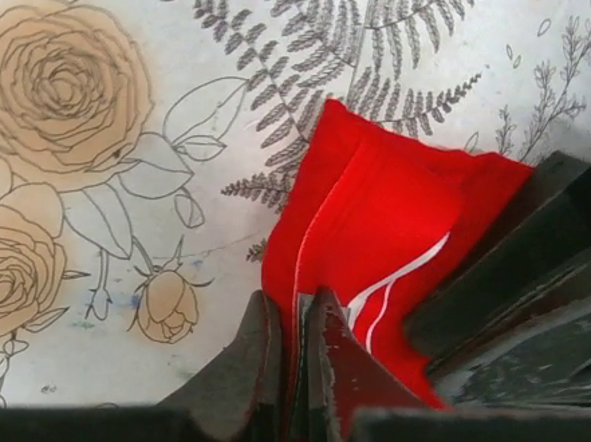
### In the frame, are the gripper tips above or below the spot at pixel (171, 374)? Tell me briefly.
In the frame, the gripper tips are above the spot at pixel (171, 374).

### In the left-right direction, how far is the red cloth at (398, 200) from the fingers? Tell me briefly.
2.6 cm right, more or less.

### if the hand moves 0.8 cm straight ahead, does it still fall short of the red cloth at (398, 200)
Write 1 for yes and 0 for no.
1

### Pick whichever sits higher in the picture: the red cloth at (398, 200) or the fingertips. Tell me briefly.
In the picture, the red cloth at (398, 200) appears higher than the fingertips.

